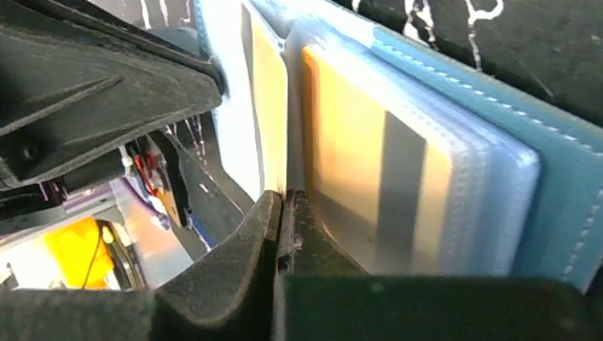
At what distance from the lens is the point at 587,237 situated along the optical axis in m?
0.087

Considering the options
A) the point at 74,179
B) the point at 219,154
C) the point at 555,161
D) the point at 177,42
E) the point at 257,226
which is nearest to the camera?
the point at 555,161

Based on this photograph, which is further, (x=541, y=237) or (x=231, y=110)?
(x=231, y=110)

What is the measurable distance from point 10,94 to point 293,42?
0.369 feet

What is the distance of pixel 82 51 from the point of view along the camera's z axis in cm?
17.2

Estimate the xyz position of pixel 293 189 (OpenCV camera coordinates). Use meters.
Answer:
(-0.002, 0.005, 0.152)

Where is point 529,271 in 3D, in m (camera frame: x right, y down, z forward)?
(0.044, 0.019, 0.100)

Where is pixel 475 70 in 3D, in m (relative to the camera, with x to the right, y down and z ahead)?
(0.033, -0.019, 0.097)

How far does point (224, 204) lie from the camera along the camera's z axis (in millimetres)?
292

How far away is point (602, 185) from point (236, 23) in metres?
0.118

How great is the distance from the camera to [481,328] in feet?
0.105

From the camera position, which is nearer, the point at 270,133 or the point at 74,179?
the point at 270,133

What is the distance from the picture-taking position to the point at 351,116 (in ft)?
0.389

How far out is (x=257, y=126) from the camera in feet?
0.559

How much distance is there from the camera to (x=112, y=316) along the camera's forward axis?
0.107 ft

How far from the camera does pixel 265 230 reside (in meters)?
0.109

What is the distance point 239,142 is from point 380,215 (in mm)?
89

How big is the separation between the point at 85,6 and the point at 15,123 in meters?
0.048

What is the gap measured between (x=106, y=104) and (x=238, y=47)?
0.057 metres

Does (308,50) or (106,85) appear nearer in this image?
(308,50)

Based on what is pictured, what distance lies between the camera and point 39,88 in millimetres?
182

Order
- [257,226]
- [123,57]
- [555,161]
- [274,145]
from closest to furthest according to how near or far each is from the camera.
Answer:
1. [555,161]
2. [257,226]
3. [274,145]
4. [123,57]

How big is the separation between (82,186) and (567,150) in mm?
378
